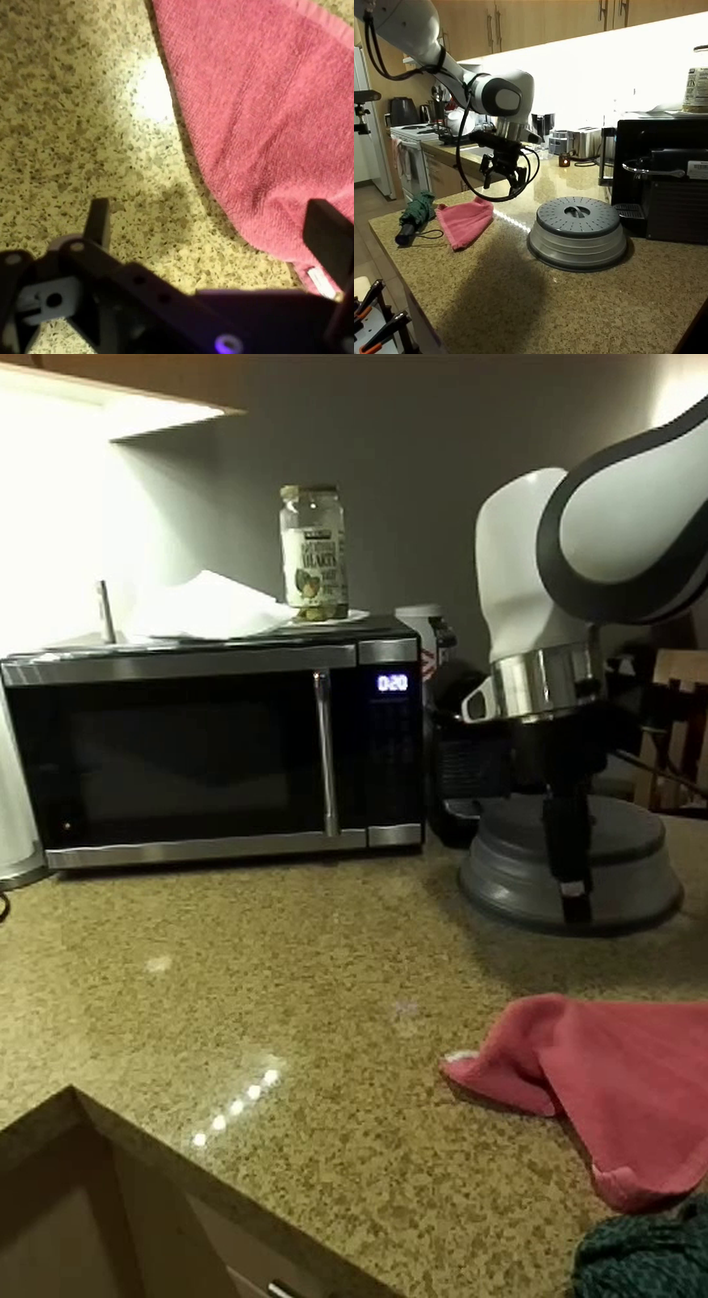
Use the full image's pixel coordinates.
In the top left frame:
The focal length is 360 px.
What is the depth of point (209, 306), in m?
0.090
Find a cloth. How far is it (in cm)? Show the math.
Pixel: (288, 122)
Opposite edges: (204, 181), (345, 23)
Span in pixels = sqrt((345 - 204)**2 + (181 - 23)**2) = 212 px
True span ~ 15.2 cm
Distance from the camera = focal length * true span / span in pixels = 360 * 15.2 / 212 = 25.8 cm
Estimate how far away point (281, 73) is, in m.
0.246
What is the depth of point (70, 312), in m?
0.116
